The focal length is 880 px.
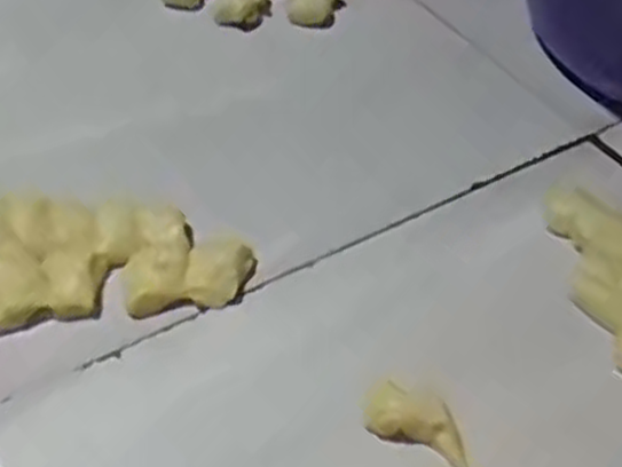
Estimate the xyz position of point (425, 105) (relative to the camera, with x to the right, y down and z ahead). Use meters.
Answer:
(0.099, -0.110, 0.759)

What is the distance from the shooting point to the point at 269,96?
0.774 m

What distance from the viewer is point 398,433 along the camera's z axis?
0.496 meters

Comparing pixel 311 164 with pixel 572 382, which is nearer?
pixel 572 382

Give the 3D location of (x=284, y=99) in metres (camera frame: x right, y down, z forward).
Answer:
(-0.023, -0.118, 0.773)

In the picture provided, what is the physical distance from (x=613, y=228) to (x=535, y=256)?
56 millimetres

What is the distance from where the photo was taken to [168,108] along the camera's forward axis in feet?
2.479

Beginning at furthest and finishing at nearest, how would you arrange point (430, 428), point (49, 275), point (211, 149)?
point (211, 149) → point (49, 275) → point (430, 428)

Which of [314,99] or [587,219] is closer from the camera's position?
[587,219]

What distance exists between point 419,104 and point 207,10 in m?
0.209

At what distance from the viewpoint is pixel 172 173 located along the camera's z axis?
2.417ft

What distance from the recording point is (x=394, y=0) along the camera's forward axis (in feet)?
2.612

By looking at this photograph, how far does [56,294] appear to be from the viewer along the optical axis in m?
0.547

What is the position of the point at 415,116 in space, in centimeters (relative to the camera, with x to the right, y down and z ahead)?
(9.0, -10.1, 75.7)

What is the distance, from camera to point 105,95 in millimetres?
744

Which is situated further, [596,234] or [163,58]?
[163,58]

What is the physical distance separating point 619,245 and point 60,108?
1.490ft

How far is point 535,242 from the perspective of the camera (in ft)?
2.035

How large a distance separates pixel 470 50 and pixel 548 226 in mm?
211

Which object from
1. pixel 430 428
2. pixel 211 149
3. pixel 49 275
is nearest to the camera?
pixel 430 428

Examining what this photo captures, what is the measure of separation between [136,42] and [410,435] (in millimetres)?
443

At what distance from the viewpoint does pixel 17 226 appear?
0.582 metres

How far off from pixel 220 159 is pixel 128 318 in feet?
0.736
